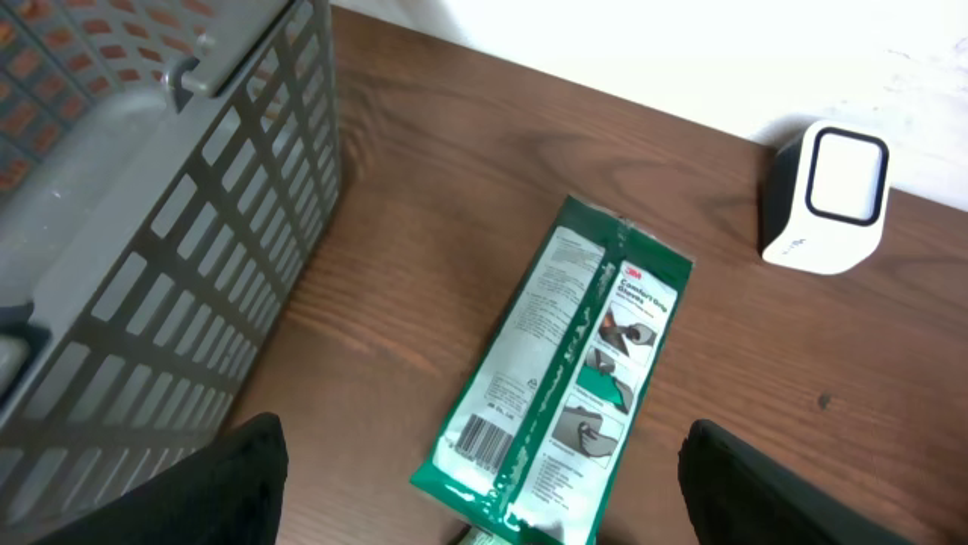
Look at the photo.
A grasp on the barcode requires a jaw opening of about 3cm.
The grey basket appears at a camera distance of 21cm.
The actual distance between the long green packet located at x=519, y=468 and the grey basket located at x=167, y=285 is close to 26cm.
